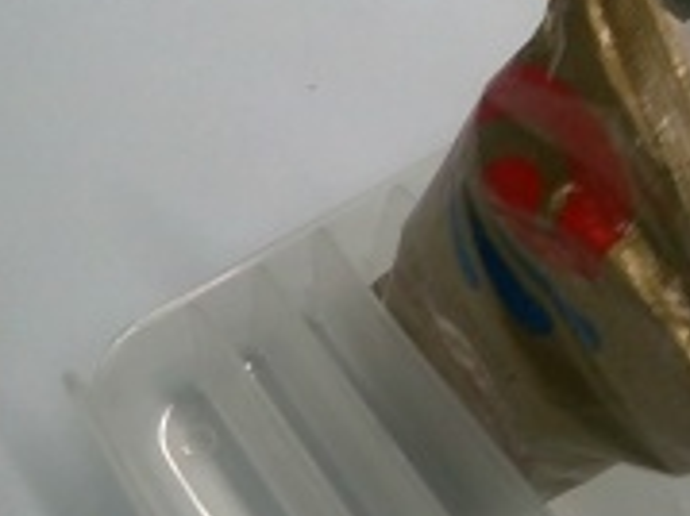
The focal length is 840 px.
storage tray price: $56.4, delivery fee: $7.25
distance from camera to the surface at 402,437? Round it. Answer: Its depth is about 11 inches.
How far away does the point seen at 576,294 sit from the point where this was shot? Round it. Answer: Close to 6 inches.
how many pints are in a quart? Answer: two pints
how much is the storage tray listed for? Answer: the storage tray is listed at $56.4.
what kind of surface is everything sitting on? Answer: it's a plain, pale bluish-white surface.
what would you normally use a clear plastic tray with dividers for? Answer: it's normally used for holding small items and keeping them sorted.
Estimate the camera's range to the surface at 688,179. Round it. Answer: Roughly 5 inches from the viewpoint.
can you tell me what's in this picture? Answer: a brownish object with red and blue painted-looking marks and gold trim sits by a clear ridged plastic tray on a pale surface.
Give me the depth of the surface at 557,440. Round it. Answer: Close to 8 inches.
